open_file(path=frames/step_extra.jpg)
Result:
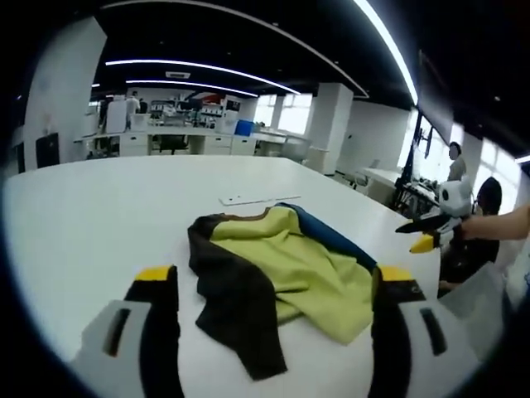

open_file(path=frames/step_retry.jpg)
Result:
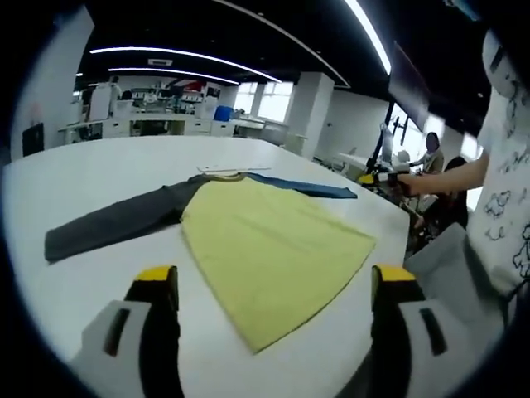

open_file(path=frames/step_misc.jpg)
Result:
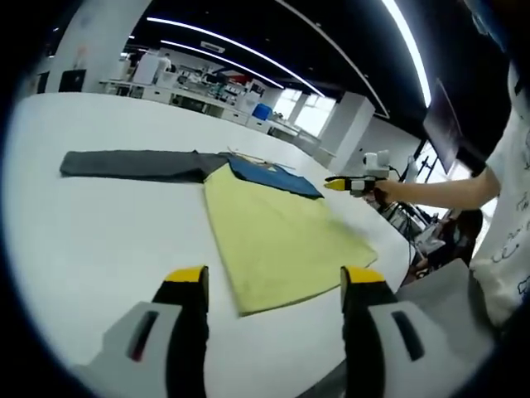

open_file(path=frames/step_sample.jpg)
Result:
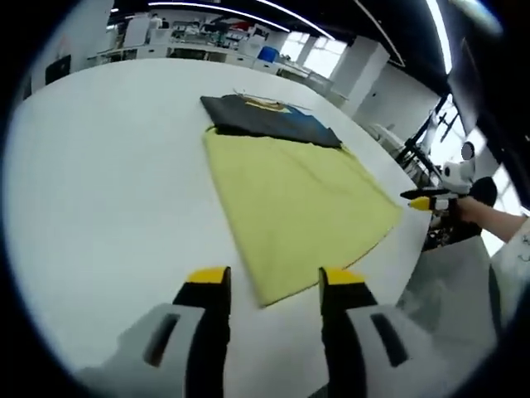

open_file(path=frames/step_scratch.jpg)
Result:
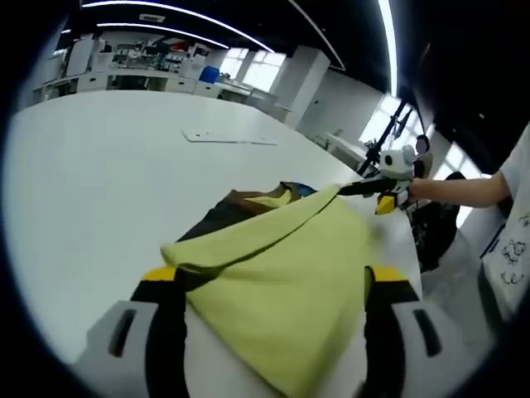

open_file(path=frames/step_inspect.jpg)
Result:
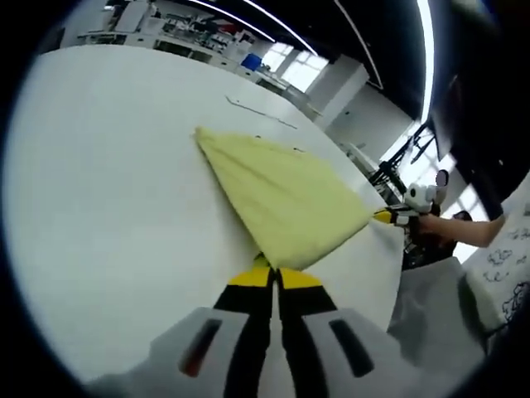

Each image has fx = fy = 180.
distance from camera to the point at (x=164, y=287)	8.9 centimetres
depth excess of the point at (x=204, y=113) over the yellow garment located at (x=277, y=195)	6.6 centimetres
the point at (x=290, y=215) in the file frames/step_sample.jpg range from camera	19.8 centimetres
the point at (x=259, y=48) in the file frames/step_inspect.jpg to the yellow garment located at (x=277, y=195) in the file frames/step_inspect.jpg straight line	786.9 centimetres
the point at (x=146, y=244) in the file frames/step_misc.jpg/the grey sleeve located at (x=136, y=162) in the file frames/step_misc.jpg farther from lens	The grey sleeve located at (x=136, y=162) in the file frames/step_misc.jpg
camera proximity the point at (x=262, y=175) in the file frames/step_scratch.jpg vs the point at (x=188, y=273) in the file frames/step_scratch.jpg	The point at (x=188, y=273) in the file frames/step_scratch.jpg
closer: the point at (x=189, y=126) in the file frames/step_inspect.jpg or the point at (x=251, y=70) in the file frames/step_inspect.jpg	The point at (x=189, y=126) in the file frames/step_inspect.jpg
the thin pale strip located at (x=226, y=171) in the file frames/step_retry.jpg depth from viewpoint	56.8 centimetres
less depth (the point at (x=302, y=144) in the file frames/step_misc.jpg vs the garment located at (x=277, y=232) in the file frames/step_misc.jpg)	The garment located at (x=277, y=232) in the file frames/step_misc.jpg
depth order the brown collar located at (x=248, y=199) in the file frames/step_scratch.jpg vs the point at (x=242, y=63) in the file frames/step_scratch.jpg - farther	The point at (x=242, y=63) in the file frames/step_scratch.jpg
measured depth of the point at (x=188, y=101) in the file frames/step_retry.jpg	467.5 centimetres
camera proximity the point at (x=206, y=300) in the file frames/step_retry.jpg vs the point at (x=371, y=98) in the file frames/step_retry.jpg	The point at (x=206, y=300) in the file frames/step_retry.jpg
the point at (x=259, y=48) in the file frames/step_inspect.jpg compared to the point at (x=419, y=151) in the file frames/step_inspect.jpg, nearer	The point at (x=419, y=151) in the file frames/step_inspect.jpg
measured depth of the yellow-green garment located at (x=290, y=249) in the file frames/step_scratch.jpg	20.4 centimetres
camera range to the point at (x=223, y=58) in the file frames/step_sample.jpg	176.4 centimetres
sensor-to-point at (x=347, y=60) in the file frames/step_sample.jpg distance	326.1 centimetres
